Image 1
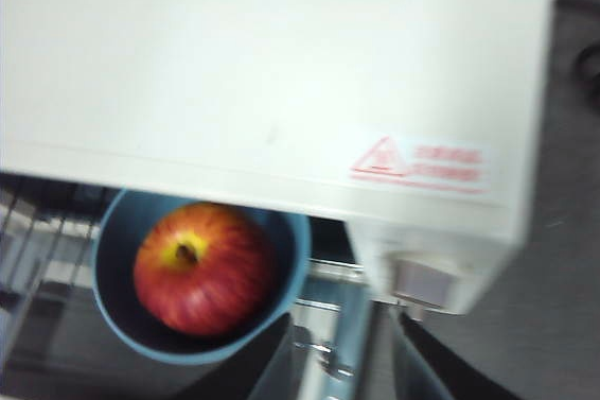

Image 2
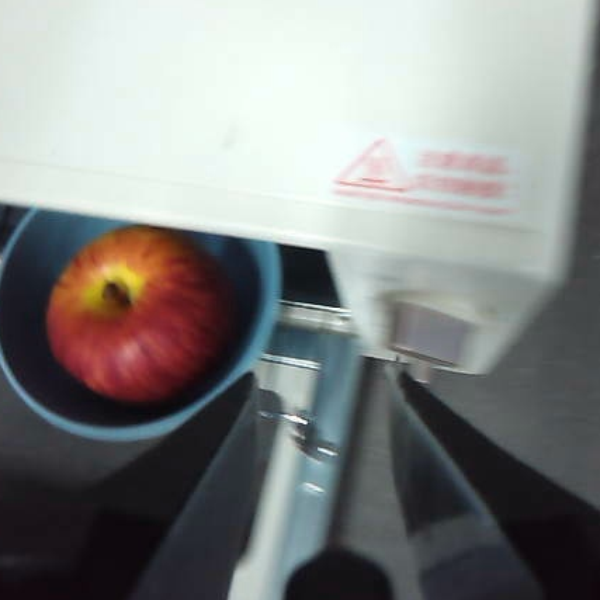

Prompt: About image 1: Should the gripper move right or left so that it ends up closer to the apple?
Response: Left.

